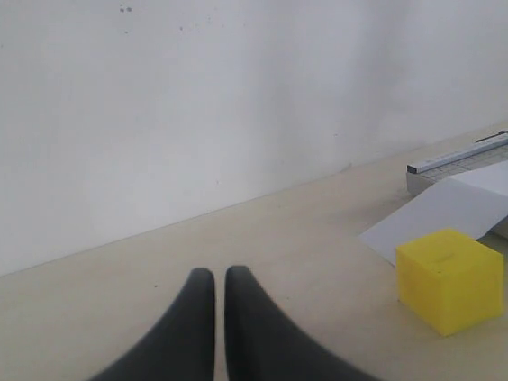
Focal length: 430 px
**Question:** How far would my fingertips travel in a straight line to get to the cube in cm? Leave out the unit.
**Answer:** 29.8

